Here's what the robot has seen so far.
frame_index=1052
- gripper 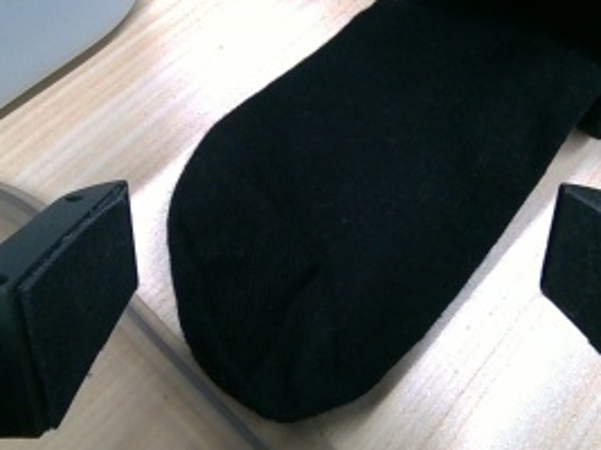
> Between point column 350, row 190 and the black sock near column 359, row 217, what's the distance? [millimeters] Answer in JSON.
{"result_mm": 8}
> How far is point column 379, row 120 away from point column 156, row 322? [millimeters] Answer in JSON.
{"result_mm": 86}
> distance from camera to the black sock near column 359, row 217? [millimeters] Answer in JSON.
{"result_mm": 137}
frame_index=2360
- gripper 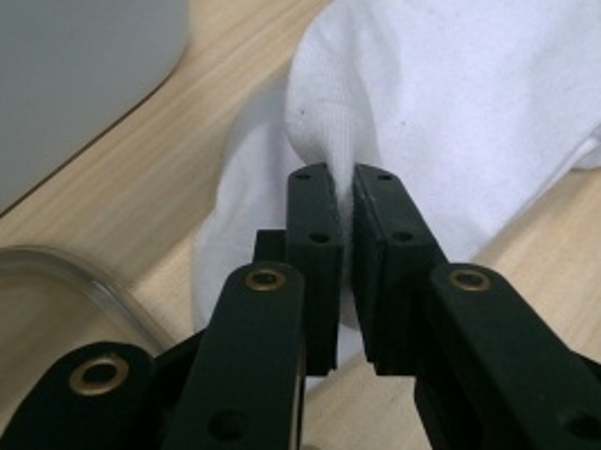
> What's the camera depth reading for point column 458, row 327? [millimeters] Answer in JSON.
{"result_mm": 65}
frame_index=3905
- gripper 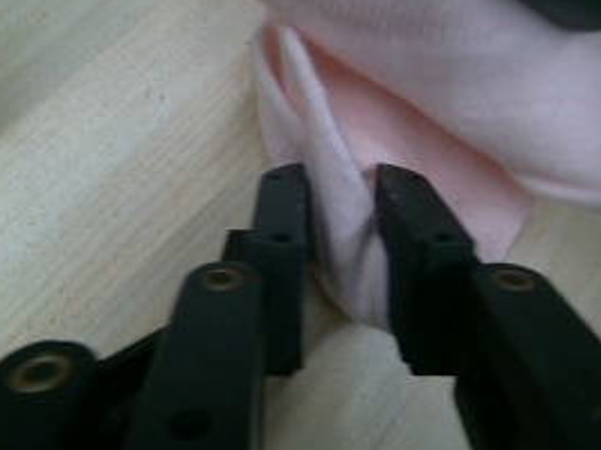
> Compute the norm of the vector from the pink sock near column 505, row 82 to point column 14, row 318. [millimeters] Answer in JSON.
{"result_mm": 105}
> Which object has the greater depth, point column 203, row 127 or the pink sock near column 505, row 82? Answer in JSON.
{"result": "point column 203, row 127"}
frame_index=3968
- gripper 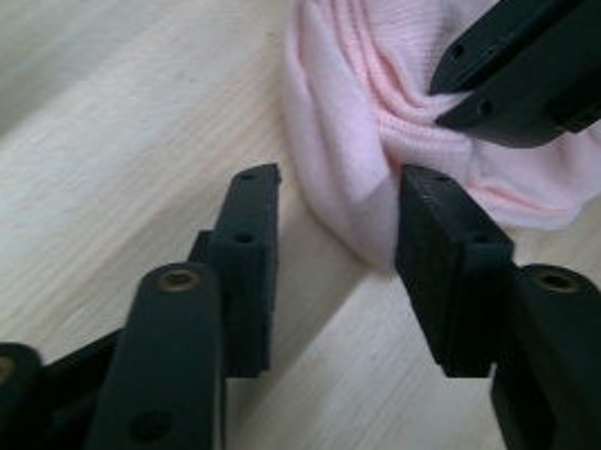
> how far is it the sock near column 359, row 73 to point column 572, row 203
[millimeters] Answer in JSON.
{"result_mm": 69}
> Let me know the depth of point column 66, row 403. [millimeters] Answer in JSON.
{"result_mm": 65}
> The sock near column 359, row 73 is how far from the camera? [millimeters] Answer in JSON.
{"result_mm": 108}
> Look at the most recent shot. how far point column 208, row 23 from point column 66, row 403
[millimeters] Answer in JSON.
{"result_mm": 98}
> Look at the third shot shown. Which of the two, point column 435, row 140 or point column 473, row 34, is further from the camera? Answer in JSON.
{"result": "point column 435, row 140"}
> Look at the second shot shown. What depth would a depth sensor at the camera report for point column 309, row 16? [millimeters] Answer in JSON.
{"result_mm": 173}
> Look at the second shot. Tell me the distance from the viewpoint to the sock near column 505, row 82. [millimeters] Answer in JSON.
{"result_mm": 152}
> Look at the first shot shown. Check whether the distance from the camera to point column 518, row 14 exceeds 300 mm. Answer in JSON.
{"result": false}
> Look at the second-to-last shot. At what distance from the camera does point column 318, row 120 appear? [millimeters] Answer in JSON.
{"result_mm": 89}
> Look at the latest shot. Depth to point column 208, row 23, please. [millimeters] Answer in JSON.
{"result_mm": 126}
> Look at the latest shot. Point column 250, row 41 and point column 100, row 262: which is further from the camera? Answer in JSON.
{"result": "point column 250, row 41"}
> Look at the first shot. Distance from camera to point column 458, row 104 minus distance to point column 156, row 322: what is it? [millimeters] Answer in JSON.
{"result_mm": 23}
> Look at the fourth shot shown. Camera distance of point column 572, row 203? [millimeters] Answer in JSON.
{"result_mm": 128}
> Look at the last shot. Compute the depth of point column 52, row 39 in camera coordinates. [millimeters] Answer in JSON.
{"result_mm": 115}
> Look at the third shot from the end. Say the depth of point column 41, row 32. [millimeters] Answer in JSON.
{"result_mm": 101}
